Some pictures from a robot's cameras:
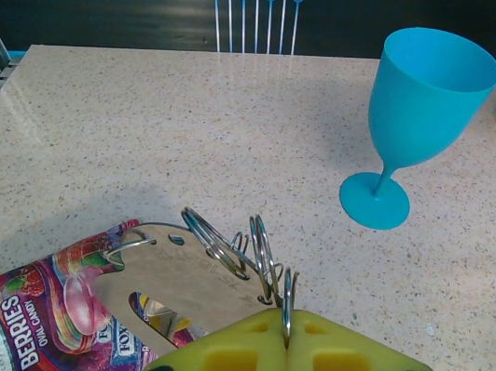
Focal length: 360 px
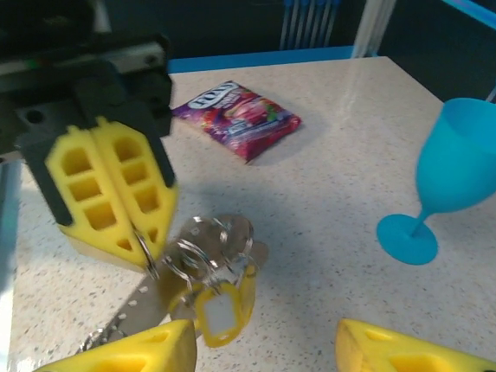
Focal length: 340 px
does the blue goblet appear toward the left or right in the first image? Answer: Right
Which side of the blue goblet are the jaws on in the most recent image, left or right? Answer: Left
